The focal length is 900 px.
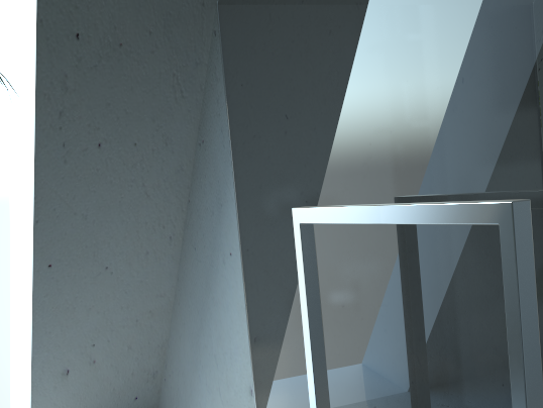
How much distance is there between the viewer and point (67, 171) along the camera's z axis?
237 cm

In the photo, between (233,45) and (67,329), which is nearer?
(233,45)

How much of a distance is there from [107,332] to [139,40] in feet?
3.24

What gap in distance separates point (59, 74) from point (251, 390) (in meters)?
0.92

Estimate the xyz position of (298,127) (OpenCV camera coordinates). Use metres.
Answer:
(0.06, -0.16, 1.91)

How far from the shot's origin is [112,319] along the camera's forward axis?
9.05ft

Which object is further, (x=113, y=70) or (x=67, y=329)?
(x=67, y=329)

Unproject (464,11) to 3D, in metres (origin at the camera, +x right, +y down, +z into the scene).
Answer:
(0.29, -0.29, 1.37)

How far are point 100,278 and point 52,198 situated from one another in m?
0.34

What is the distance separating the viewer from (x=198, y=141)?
2.47 m

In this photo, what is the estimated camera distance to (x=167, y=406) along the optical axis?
300 centimetres

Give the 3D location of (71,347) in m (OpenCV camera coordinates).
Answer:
(-0.62, 0.45, 2.76)

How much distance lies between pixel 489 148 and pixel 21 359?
2020mm

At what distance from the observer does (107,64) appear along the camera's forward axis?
2.24 meters

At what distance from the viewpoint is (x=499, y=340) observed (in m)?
1.36

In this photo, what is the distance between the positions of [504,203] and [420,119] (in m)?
0.40

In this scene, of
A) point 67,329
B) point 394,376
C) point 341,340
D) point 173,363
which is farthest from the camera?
point 173,363

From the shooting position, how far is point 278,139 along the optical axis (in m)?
2.01

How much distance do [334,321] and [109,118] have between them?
0.87 meters

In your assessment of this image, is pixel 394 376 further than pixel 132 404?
No

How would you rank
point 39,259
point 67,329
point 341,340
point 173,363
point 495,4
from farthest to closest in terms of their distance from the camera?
point 173,363 → point 67,329 → point 39,259 → point 341,340 → point 495,4

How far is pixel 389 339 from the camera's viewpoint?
1.65 m

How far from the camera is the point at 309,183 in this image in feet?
6.20
